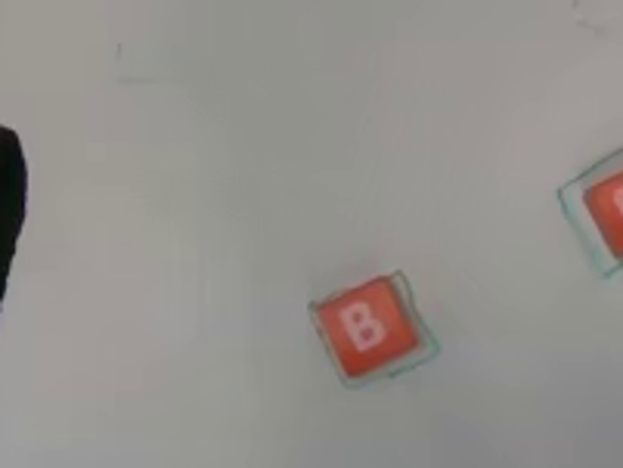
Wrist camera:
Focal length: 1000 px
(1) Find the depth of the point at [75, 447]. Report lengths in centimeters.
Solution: Maybe 39.4 cm.
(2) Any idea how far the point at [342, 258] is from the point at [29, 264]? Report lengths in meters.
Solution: It comes to 0.126 m.
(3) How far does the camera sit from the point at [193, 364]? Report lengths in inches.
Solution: The point at [193, 364] sits about 15.6 in away.
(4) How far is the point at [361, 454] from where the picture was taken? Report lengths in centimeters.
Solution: Close to 39.1 cm.
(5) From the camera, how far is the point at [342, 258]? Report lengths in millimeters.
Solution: Close to 401 mm.
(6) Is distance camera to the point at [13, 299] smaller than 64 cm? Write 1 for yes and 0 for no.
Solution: 1
